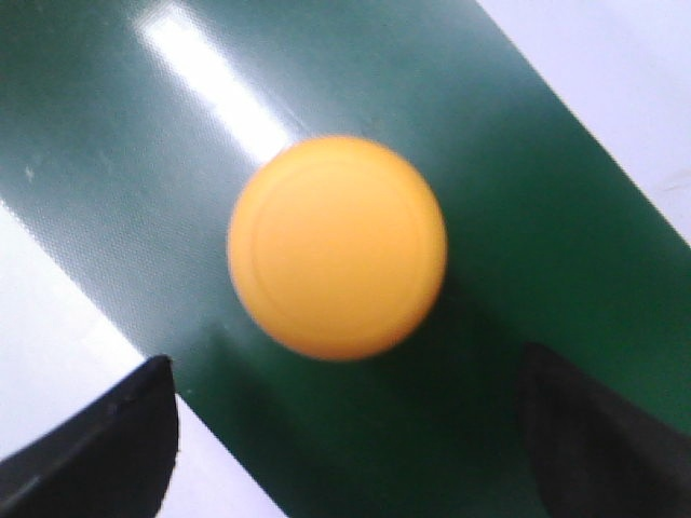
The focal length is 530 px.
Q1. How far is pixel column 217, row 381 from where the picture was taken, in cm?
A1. 16.6 cm

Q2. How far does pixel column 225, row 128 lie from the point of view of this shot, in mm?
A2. 163 mm

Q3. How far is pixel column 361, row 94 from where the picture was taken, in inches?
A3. 6.4 in

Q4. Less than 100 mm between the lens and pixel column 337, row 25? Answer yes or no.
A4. No

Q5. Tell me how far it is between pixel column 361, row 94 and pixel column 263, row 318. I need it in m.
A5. 0.084 m

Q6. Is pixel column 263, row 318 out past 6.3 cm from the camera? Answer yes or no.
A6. Yes

